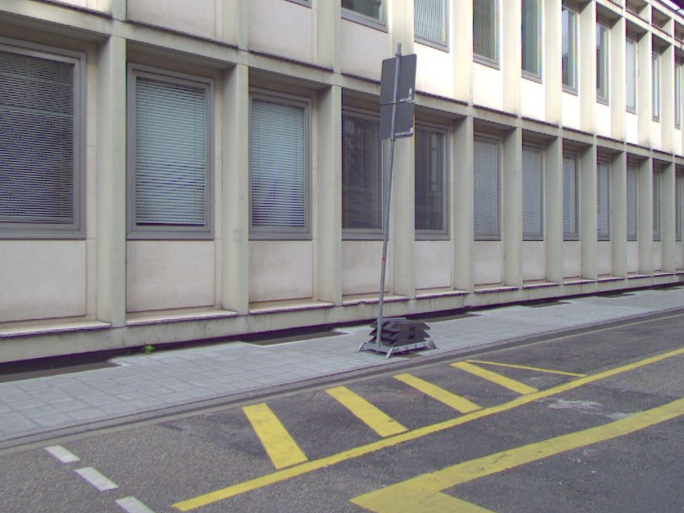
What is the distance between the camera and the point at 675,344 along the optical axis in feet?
33.2

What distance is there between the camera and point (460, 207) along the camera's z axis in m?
13.9

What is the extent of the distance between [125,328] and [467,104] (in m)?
8.33

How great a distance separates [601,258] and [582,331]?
7.10m

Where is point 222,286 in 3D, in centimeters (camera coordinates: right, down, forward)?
(-175, 42, 983)

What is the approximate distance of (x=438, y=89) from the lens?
44.5 feet

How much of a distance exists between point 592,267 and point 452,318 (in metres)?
7.34

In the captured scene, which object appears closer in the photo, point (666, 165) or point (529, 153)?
point (529, 153)

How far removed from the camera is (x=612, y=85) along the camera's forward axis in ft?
63.7

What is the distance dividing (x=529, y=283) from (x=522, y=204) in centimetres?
171

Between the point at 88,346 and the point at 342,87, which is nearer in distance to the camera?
the point at 88,346

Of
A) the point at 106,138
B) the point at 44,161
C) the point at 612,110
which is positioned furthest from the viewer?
the point at 612,110

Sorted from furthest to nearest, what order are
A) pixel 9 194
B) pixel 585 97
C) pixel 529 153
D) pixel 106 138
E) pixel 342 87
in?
pixel 585 97 > pixel 529 153 > pixel 342 87 > pixel 106 138 > pixel 9 194

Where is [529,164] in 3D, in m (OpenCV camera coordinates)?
(4.40, -2.10, 16.17)

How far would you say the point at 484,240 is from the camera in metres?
14.7

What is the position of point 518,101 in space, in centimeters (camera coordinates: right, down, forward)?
(392, -333, 1520)

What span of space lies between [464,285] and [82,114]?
839cm

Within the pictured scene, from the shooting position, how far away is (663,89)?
22.2 metres

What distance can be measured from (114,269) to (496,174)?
31.4 feet

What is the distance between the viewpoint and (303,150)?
1095cm

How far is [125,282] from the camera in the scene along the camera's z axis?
8.43 m

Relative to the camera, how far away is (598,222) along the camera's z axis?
18.0 meters

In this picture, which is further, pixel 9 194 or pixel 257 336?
pixel 257 336
